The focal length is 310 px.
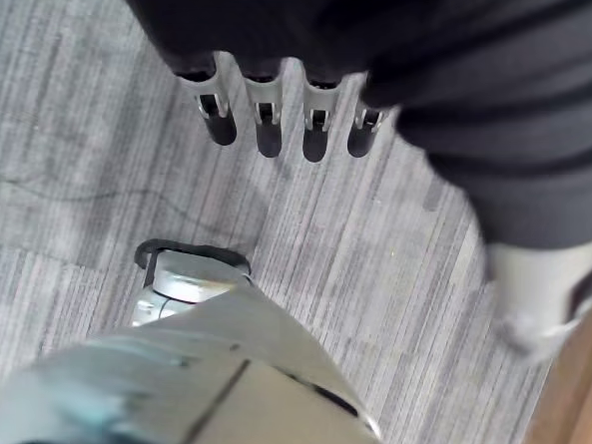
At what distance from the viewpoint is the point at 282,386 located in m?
0.15

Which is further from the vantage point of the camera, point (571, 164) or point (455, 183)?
point (455, 183)

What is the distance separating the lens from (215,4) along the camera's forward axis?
0.208ft

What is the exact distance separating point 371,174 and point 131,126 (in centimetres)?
41.3

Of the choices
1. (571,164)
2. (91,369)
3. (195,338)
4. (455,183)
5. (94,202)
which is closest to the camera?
(571,164)

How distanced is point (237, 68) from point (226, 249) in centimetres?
30.4

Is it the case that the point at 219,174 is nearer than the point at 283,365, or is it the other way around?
the point at 283,365

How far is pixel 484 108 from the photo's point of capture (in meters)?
0.07

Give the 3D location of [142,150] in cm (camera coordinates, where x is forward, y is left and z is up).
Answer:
(52.1, 25.0, 11.6)

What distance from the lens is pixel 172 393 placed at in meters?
0.12

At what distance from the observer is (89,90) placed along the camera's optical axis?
50.5 cm

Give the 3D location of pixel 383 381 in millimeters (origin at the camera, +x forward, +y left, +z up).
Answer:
(603, -175, -319)

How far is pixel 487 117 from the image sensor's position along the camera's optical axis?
0.07 m

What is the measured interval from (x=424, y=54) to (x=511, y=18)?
0.02 m

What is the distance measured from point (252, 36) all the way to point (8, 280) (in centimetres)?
63.6

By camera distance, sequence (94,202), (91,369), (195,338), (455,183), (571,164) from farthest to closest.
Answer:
(94,202) > (195,338) > (91,369) > (455,183) > (571,164)

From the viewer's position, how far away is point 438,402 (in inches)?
24.52

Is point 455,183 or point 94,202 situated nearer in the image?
point 455,183

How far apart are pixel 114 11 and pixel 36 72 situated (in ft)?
0.49

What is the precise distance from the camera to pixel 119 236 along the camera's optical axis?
52.2cm

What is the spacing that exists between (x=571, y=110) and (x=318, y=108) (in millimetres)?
103

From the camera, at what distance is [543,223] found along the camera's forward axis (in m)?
0.10

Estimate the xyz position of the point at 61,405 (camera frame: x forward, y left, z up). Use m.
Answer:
(0.109, 0.084, -0.066)
